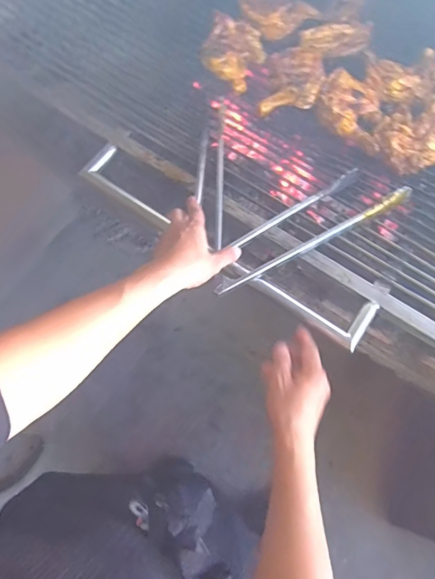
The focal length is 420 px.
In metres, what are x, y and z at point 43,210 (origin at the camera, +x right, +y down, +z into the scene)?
(-0.660, -0.299, 1.625)

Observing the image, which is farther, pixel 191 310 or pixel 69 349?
pixel 191 310

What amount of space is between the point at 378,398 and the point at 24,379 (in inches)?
50.08

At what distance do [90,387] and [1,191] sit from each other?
75.4 centimetres

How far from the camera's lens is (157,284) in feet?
1.638

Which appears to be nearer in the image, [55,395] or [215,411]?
[55,395]

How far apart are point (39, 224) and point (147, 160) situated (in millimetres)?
1101

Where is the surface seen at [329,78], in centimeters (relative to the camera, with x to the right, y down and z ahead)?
(19.8, -37.0, 74.5)

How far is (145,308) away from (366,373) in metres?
1.127

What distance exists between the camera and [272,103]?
73.4 cm

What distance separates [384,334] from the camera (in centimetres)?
75.5

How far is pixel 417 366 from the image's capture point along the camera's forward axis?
76.8 cm

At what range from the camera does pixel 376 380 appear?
1.385 m

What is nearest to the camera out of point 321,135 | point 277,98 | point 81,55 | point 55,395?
point 55,395

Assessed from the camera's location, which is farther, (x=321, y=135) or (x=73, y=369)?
(x=321, y=135)

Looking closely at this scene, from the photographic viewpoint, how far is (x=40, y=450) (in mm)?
1405

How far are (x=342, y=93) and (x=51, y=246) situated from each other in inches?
53.20

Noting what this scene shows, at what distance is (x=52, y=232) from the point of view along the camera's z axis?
169.4 centimetres

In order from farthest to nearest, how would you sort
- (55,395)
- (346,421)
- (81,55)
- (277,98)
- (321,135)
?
1. (346,421)
2. (81,55)
3. (321,135)
4. (277,98)
5. (55,395)

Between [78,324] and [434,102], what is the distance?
0.686 meters

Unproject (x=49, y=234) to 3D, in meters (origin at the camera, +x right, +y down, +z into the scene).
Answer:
(-0.668, -0.218, 1.696)

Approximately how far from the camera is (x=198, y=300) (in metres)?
1.567

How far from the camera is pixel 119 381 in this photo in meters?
1.503
